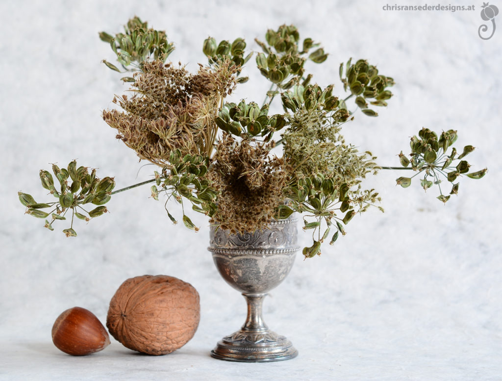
Operator: Do you know how wide the brown dried flower head at [171, 110] is? (in inches) Roughly is fine.
Robot: Approximately 2 in.
Operator: How long is the dried flower arrangement at [243, 140] physically? (in inches) Roughly is fine.
Robot: Approximately 7 in.
Operator: Can you estimate how far the green seed cluster at [70, 195] is from the goblet foot at [254, 347]? (in inches) Roughly is fine.
Robot: Approximately 5 in.
Operator: check: width of the green seed cluster at [70, 195] < 2 in?
Robot: Yep.
